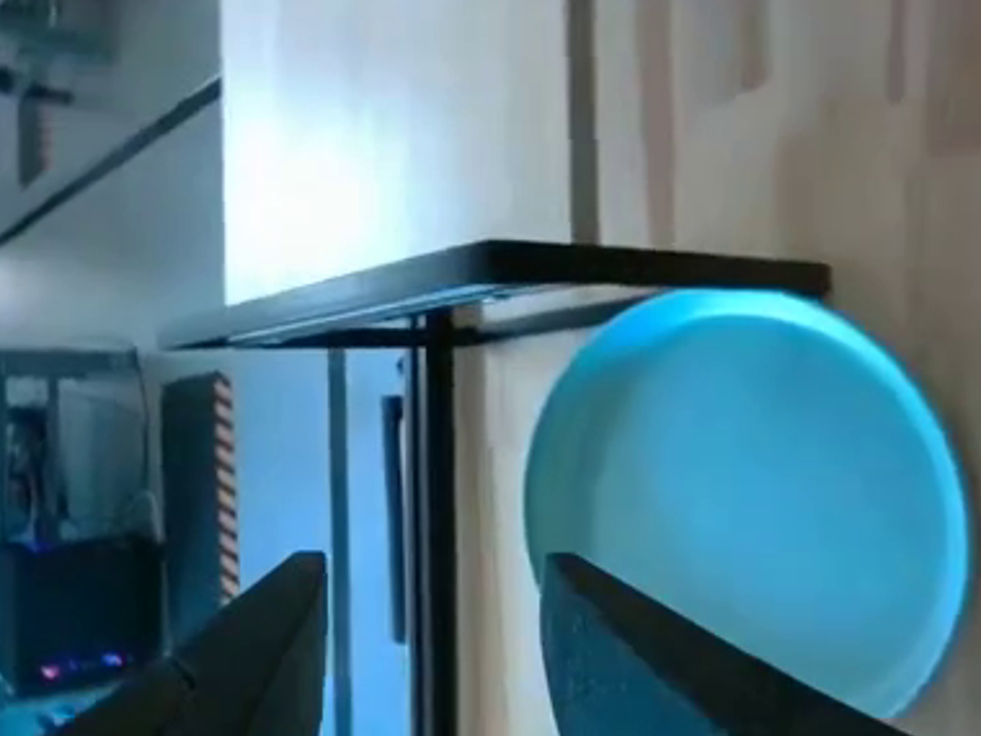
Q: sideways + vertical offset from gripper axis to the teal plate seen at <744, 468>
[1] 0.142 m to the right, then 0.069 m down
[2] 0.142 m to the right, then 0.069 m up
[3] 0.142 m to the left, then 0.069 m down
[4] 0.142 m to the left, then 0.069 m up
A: 1
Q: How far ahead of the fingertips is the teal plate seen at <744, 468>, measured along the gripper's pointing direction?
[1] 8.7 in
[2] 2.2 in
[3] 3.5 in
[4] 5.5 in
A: 1
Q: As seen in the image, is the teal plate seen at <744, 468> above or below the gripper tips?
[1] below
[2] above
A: 2
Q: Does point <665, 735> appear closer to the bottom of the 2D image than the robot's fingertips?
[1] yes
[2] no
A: 1
